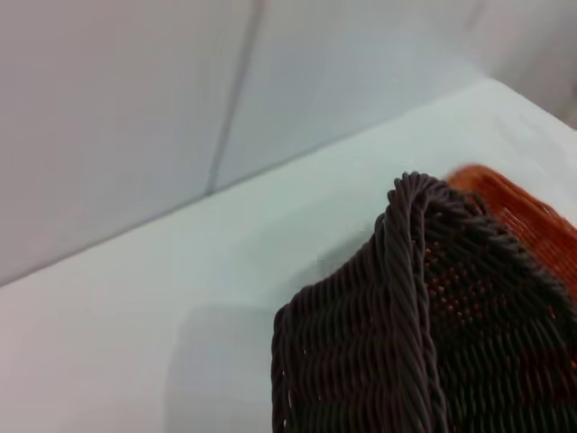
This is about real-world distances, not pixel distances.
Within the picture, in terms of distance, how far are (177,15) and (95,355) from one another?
0.267m

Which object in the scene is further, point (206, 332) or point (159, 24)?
point (206, 332)

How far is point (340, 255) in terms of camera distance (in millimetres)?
596

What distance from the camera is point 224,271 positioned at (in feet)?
1.746

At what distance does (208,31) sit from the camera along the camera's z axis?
1.335 ft

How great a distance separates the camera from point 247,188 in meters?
0.619

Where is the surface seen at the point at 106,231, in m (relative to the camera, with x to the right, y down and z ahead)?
(-0.162, 0.012, 0.508)

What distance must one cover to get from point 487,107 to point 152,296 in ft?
2.179

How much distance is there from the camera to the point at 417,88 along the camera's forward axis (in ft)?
2.538

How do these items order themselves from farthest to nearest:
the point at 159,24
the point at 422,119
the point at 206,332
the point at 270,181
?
the point at 422,119, the point at 270,181, the point at 206,332, the point at 159,24

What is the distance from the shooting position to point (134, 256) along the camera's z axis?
51.6 centimetres

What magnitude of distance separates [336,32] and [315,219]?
0.663 feet

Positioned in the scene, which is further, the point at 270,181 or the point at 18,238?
the point at 270,181

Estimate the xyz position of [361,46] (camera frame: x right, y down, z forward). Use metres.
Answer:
(0.083, -0.180, 0.575)

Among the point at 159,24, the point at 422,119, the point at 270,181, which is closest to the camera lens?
the point at 159,24

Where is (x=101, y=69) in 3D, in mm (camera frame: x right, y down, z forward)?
(-119, -99, 365)

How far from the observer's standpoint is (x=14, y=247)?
1.441 ft

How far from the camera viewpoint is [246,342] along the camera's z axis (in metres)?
0.486

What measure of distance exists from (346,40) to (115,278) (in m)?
0.318

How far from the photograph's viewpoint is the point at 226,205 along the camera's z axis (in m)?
0.593

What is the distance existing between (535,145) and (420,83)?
0.238m

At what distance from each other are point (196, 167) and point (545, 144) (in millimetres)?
610

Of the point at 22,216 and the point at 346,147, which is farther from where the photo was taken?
the point at 346,147
